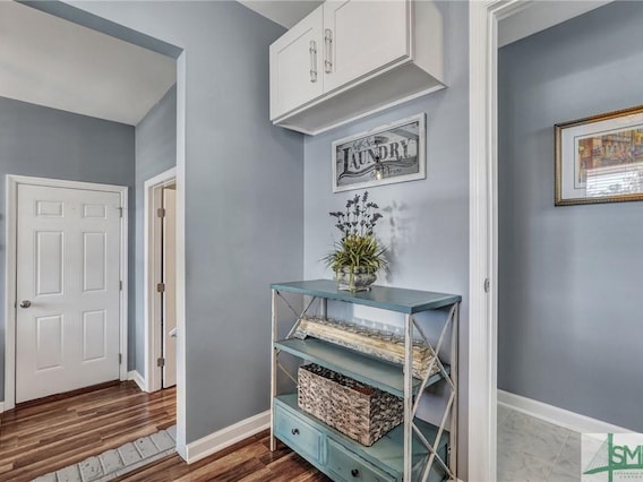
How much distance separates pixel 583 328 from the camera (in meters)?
2.13

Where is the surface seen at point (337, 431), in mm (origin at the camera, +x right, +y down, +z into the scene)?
(86, 967, 1702)

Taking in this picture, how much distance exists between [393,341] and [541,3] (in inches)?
87.6

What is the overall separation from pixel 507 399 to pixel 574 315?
82cm

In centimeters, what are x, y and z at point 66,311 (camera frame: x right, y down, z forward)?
(-236, 66, 322)

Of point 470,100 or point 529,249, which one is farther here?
point 529,249

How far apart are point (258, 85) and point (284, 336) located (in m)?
1.77

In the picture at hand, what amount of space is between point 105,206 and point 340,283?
280 cm

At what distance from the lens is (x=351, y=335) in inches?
71.1

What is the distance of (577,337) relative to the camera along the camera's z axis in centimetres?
216

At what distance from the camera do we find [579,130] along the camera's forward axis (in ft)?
7.02

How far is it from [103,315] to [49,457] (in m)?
1.45

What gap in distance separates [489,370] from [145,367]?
299 centimetres

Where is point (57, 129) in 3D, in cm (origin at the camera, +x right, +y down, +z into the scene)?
(-245, -104, 323)

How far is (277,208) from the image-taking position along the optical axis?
240 cm

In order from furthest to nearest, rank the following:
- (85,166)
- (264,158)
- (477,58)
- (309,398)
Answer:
(85,166)
(264,158)
(309,398)
(477,58)

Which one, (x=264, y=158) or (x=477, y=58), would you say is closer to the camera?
(x=477, y=58)

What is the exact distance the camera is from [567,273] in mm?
2194

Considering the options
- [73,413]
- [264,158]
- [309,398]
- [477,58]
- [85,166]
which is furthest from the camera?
[85,166]

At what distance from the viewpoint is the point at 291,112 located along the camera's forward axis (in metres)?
2.07

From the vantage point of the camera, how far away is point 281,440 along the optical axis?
2.04 meters

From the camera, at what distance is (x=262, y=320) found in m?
2.34
